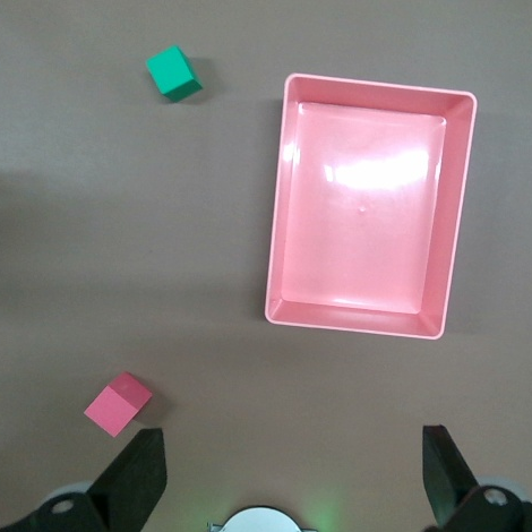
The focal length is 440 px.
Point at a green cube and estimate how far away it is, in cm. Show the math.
Location: (170, 68)
Opposite edges: (156, 83), (191, 65)
Apparent size = sqrt((191 - 156)**2 + (83 - 65)**2) = 39 px
True size ~ 5.3 cm
Distance from the camera = focal length * true size / apparent size = 440 * 5.3 / 39 = 59.8 cm
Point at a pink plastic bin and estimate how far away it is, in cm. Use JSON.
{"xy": [374, 159], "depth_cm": 65.3}
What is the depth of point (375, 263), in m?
0.676
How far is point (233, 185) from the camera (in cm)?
66.0
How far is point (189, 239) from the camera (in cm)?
67.2
